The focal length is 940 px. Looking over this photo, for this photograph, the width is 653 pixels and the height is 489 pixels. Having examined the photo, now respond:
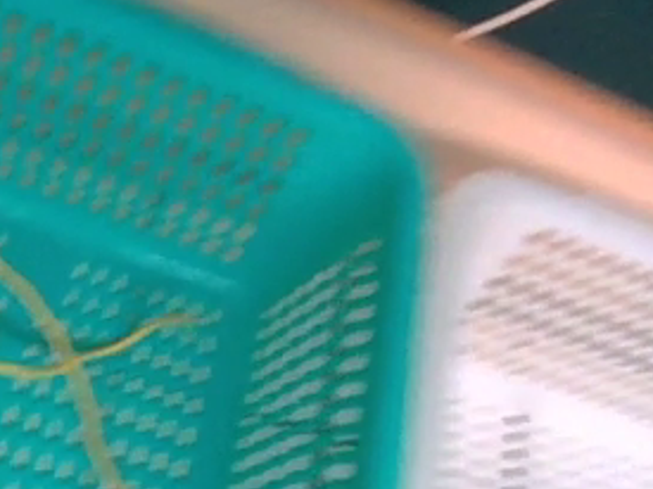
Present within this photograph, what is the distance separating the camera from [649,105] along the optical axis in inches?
17.35

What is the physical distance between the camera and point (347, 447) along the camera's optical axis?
1.028 ft

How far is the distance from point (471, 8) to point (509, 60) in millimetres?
32

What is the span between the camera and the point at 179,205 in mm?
408

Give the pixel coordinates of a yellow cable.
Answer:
(79,380)

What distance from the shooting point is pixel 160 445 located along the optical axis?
378 mm

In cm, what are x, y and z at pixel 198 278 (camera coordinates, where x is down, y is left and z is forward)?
(1.6, 5.9, 42.5)

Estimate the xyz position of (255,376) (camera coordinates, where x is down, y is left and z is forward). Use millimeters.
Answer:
(57, 31, 398)

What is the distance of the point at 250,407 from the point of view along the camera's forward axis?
0.389 meters

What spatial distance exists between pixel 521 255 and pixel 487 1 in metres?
0.106

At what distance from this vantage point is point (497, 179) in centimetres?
39.3

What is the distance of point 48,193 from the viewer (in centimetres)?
40.3

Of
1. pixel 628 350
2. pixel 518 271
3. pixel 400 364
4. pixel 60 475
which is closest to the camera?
pixel 400 364

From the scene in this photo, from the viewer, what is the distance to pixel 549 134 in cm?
45.5

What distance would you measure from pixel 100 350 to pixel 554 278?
0.200m

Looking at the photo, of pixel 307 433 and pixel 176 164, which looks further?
pixel 176 164

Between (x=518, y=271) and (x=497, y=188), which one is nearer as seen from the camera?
(x=497, y=188)

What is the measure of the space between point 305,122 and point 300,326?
8.1 cm
